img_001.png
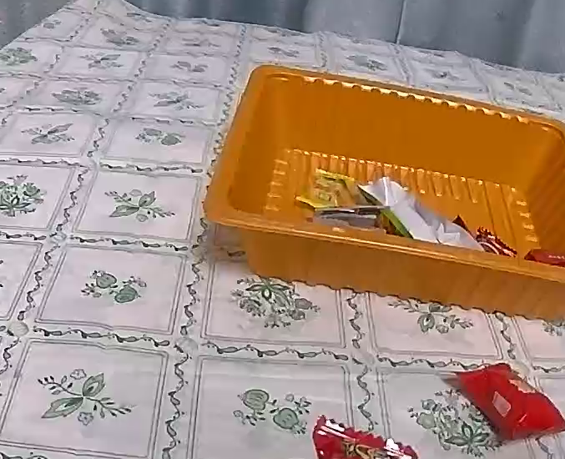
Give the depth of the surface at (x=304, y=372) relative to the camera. 0.338 m.
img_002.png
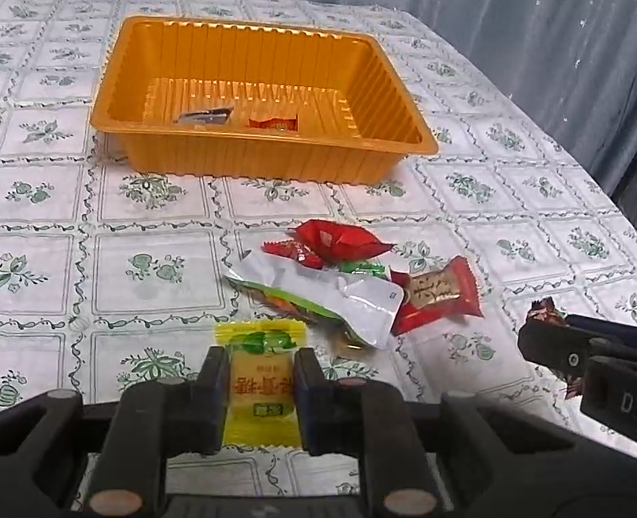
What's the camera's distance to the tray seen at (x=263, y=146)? 0.378 m.
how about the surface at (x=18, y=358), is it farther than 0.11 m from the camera Yes.
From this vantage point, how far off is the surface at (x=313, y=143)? 0.366 m.
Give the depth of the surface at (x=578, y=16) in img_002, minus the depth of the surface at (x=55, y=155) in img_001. 0.601 m.
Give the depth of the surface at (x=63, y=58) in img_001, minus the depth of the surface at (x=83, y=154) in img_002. 0.256 m.
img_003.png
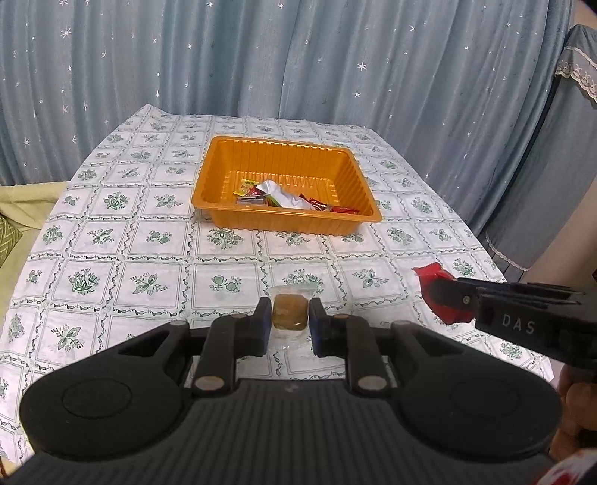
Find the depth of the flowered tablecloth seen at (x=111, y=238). 0.356 m.
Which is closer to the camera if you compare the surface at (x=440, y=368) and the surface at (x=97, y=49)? The surface at (x=440, y=368).
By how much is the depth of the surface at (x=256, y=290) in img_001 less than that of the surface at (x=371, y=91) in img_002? 0.097 m.
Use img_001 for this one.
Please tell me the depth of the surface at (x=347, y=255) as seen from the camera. 0.368 m.
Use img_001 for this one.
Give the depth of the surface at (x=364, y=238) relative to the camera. 0.341 m.
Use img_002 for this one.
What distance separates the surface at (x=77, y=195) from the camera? 0.355 m.
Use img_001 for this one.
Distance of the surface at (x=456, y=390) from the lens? 0.338 m.
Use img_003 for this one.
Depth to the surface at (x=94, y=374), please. 0.053 m.
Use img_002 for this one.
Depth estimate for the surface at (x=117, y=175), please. 0.383 m.
